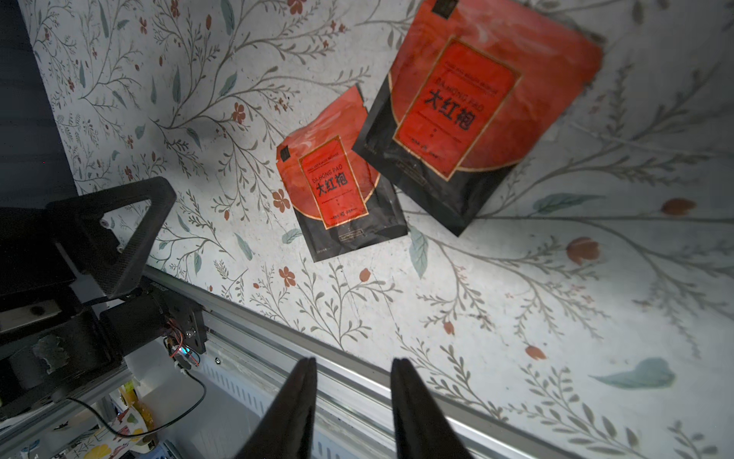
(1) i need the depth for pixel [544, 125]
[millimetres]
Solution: 110 mm
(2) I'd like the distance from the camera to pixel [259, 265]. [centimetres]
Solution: 24 cm
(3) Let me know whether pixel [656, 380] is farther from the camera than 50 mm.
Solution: Yep
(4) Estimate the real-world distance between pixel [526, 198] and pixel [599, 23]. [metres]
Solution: 0.07 m
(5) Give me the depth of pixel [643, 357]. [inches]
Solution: 4 in
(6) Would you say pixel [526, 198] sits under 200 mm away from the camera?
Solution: Yep
